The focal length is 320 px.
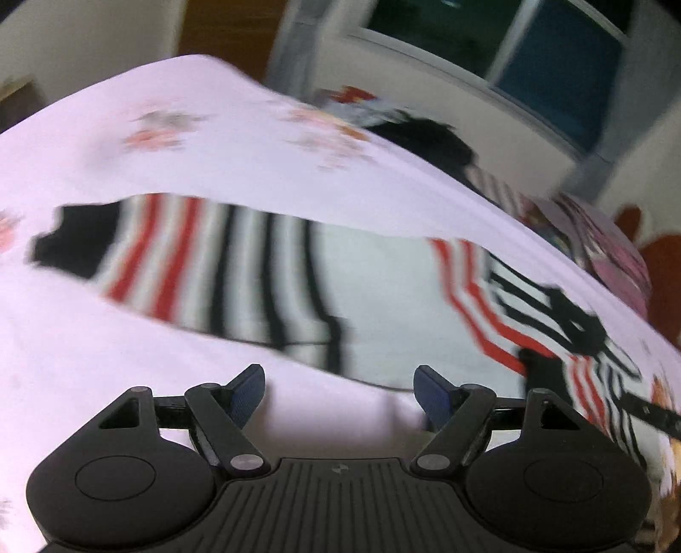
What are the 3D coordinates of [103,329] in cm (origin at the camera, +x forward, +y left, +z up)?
(17.0, 15.9, -2.3)

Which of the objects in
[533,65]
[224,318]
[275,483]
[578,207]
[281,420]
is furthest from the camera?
[533,65]

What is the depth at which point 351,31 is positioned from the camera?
135.8cm

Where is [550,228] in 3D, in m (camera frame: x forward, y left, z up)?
(1.147, -0.908, 0.288)

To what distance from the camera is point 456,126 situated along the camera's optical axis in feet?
5.100

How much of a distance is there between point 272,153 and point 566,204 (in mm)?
1394

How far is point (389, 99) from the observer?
5.134 feet

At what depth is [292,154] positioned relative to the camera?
1.233ft

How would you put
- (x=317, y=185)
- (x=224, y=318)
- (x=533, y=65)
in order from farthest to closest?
(x=533, y=65) > (x=317, y=185) > (x=224, y=318)

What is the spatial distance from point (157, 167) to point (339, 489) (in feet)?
1.139

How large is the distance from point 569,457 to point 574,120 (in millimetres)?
2129

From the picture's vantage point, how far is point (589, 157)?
1335 millimetres

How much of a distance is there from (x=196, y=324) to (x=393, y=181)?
1.101 ft

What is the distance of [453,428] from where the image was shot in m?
0.075

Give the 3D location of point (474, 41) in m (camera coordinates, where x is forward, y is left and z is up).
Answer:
(1.238, -0.749, 1.420)

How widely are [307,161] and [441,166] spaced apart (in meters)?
0.850

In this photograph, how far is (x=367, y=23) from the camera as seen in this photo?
4.360 ft

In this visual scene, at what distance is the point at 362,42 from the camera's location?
138.8cm

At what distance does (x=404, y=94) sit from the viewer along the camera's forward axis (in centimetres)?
152.7

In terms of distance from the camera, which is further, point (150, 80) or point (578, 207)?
point (578, 207)

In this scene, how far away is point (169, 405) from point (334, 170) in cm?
35.9

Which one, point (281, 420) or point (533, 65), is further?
point (533, 65)

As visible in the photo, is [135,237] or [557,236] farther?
[557,236]
